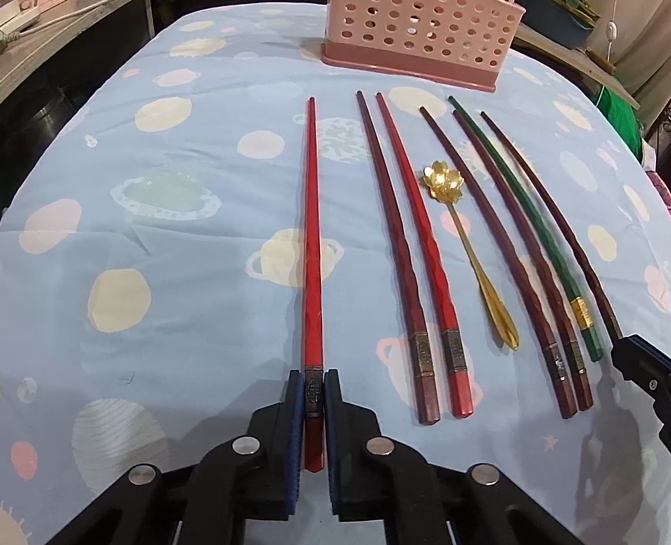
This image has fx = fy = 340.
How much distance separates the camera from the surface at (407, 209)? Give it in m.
From where the picture was taken, the surface at (407, 209) is about 0.186 m away.
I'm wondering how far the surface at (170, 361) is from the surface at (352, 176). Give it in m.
The distance from the surface at (352, 176) to the surface at (170, 361) is 0.139 m.
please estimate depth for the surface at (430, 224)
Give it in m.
The camera sees the surface at (430, 224) at a depth of 0.183 m.
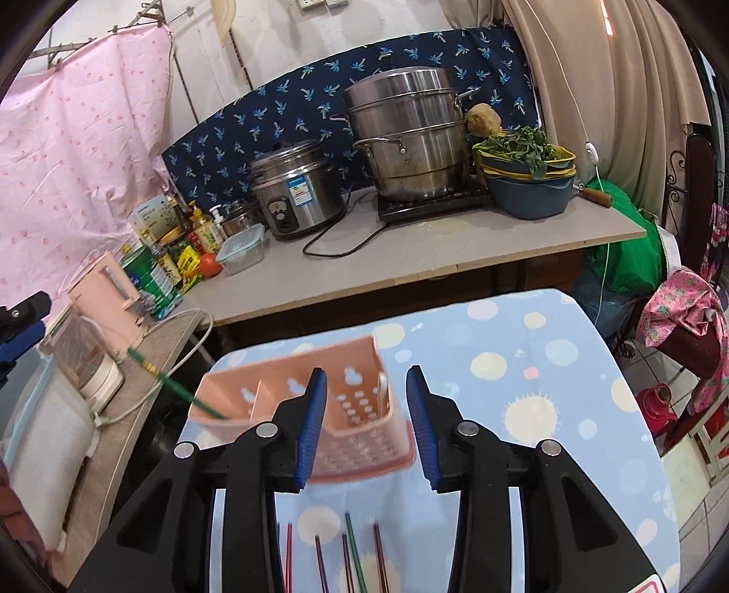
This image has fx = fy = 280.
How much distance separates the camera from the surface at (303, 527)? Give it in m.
From where the picture was taken, the surface at (303, 527) is about 0.230 m away.
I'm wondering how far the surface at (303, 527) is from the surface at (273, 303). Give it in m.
The distance from the surface at (273, 303) to the surface at (303, 527) is 0.417 m.
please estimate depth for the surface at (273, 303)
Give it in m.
The camera sees the surface at (273, 303) at a depth of 0.546 m.
